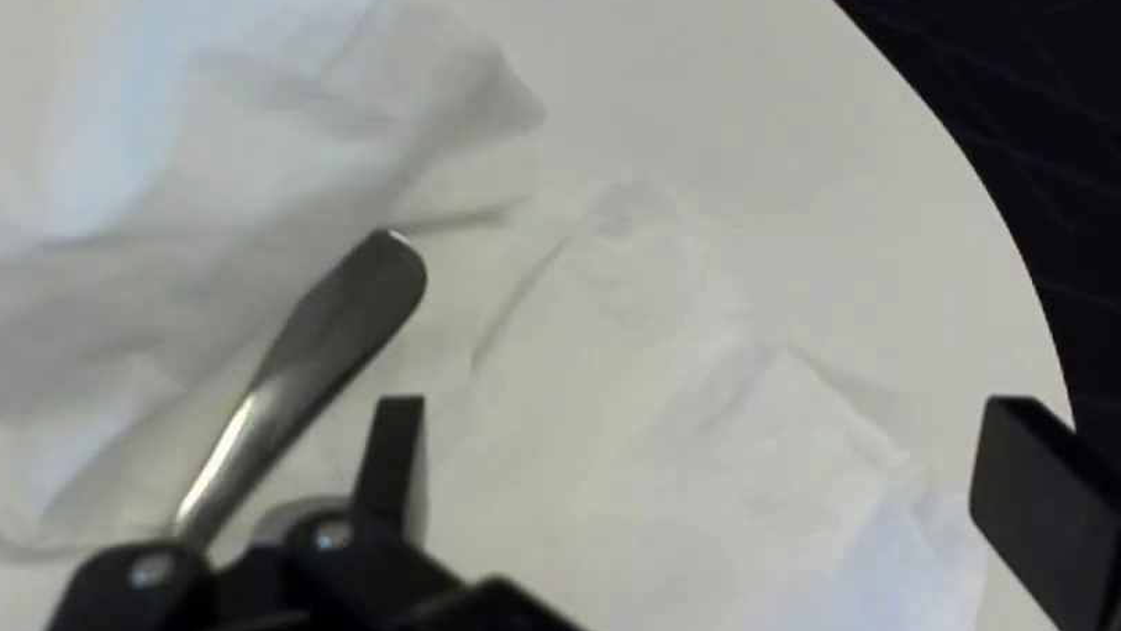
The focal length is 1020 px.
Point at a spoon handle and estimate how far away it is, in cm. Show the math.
Pixel: (306, 369)
Endpoints: (175, 511), (411, 246)
Apparent span = √((411 - 175)² + (511 - 246)²) = 355 px
Real span ≈ 6.4 cm
Distance = focal length · real span / apparent span = 1020 · 6.4 / 355 = 18.4 cm
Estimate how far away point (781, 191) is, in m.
0.24
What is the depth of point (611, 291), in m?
0.22
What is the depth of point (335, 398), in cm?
19.0
